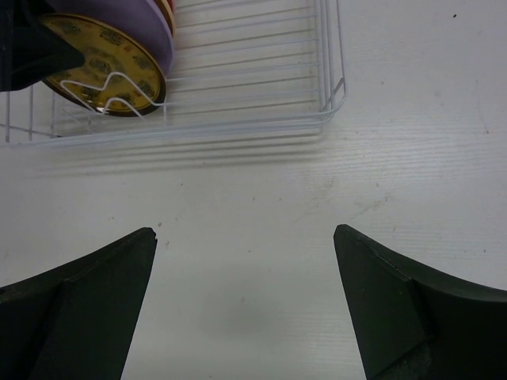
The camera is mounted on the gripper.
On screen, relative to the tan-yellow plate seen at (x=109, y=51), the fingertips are lower.
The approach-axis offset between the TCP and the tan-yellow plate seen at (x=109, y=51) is 25 cm.
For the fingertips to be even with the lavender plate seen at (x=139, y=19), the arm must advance 25 cm.
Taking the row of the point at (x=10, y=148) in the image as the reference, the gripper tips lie below it.
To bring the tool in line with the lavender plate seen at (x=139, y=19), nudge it left.
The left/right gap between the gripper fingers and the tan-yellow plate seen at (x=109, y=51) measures 15 cm to the left.
